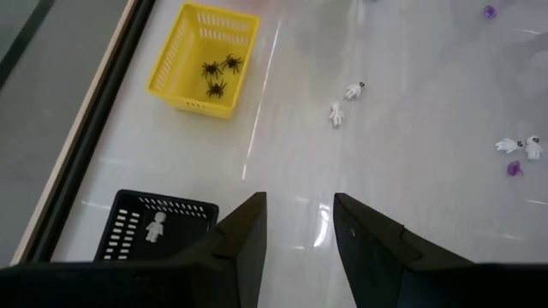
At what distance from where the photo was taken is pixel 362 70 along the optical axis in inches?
16.95

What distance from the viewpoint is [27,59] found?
1355 millimetres

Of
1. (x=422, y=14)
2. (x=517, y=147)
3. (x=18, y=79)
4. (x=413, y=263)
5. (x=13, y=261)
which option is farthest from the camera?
(x=18, y=79)

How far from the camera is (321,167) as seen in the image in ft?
1.24

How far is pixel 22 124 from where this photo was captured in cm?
124.3

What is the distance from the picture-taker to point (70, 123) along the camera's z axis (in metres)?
1.25

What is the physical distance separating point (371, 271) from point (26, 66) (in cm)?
183.9

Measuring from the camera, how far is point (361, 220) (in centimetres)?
8.0

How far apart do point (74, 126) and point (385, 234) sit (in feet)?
1.42

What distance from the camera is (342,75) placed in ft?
1.40

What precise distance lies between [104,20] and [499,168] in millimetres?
1779

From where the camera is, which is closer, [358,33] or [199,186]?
[199,186]

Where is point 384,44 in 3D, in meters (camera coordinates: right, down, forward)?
(0.177, -0.182, 0.450)

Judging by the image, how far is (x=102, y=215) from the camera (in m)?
0.34

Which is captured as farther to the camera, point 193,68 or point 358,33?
point 358,33

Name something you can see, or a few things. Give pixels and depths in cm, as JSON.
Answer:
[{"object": "yellow basket", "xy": [203, 57], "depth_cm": 41.7}]

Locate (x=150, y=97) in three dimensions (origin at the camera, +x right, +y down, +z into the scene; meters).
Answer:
(-0.181, -0.086, 0.397)

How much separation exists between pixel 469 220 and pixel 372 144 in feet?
0.53
